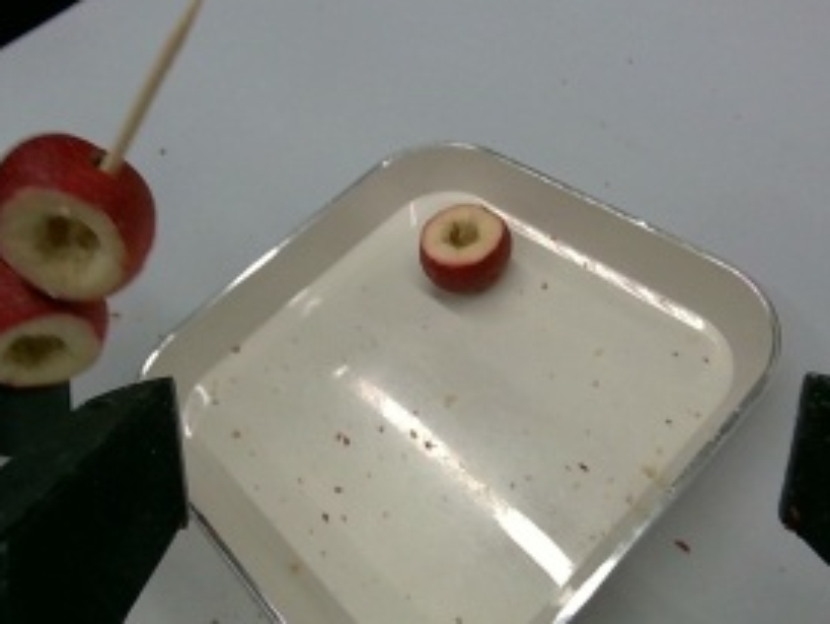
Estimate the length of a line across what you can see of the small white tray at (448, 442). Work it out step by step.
Physical size ~ 15.0 cm
Edges: (256, 593), (630, 219)
Size in the image = sqrt((630 - 256)**2 + (593 - 219)**2) = 529 px
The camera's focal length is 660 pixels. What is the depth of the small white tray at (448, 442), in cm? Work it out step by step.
Depth = focal length * physical size / size in the image = 660 * 15.0 / 529 = 18.7 cm
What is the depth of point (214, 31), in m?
0.375
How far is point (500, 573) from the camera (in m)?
0.166
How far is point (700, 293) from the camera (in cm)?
19.1
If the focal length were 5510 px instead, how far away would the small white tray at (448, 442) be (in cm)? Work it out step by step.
Depth = focal length * physical size / size in the image = 5510 * 15.0 / 529 = 156.2 cm
